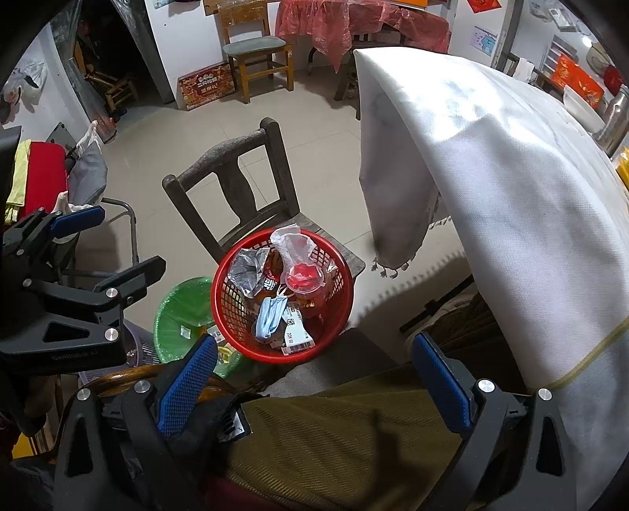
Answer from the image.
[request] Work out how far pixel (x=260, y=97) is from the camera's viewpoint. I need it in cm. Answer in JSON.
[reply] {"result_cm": 130.9}
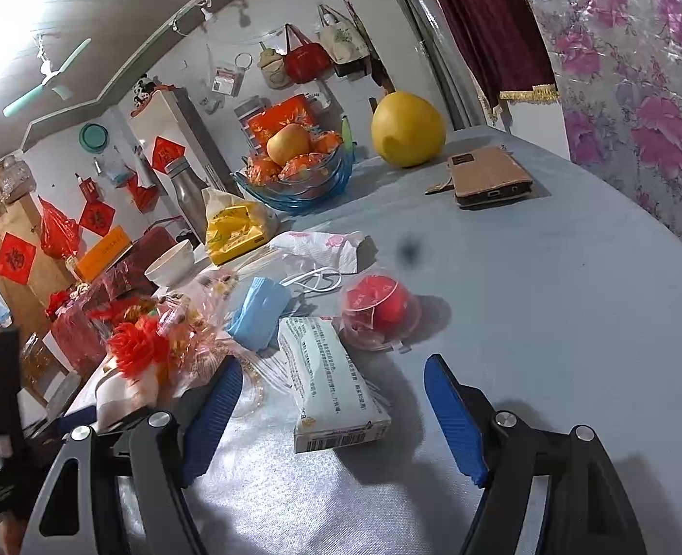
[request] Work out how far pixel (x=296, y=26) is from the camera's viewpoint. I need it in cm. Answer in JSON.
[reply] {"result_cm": 175.4}
